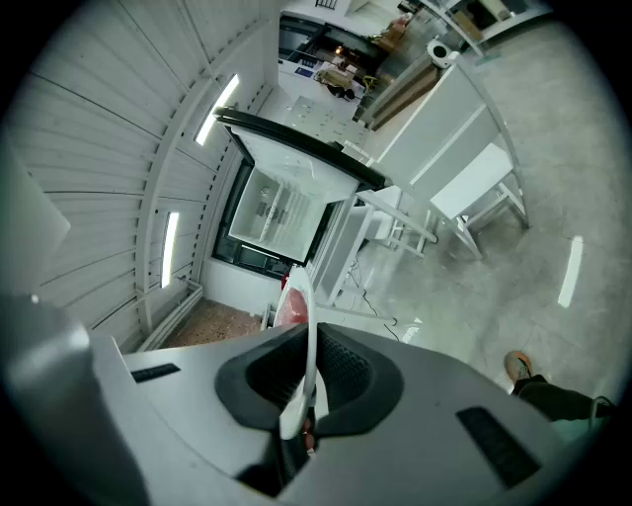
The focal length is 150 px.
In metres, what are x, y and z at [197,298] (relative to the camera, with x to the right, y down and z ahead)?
(-2.862, 1.252, 3.049)

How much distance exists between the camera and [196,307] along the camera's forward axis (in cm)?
294.5

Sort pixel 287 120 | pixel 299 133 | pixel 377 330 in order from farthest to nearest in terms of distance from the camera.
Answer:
pixel 287 120 > pixel 377 330 > pixel 299 133

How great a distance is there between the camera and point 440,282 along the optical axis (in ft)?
2.544

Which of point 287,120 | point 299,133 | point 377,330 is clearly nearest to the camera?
point 299,133

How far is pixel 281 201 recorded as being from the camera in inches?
35.93

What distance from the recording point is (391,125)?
2.254 metres

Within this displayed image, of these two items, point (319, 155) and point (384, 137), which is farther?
point (384, 137)

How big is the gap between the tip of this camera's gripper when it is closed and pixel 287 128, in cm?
38.6

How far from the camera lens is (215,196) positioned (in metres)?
3.095

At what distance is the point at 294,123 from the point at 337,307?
396.2 centimetres

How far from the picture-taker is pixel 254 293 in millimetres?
3694

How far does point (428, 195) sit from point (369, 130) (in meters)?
4.170

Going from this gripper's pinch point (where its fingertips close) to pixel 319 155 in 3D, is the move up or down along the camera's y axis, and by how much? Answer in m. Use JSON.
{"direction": "up", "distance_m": 0.279}

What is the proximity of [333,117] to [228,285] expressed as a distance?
5.088 metres

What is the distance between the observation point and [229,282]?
3.517 metres

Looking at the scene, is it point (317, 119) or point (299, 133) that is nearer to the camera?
point (299, 133)

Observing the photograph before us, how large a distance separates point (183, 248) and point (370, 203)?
11.699ft

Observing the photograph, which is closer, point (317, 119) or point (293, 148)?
point (293, 148)

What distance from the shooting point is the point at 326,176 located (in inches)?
14.78

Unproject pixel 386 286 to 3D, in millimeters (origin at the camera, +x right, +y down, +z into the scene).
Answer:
(645, 332, 1219)

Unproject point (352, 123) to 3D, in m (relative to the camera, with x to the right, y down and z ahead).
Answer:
(1.000, -3.258, 3.134)

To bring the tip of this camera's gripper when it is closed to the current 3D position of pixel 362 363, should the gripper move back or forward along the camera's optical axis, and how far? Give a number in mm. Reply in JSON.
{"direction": "back", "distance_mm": 47}

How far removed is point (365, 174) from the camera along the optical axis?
0.352 metres

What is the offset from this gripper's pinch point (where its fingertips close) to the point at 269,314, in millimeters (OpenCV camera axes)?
(-1050, 1524, 3192)

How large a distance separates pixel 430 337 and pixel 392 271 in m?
0.622

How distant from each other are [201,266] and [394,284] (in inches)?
163.75
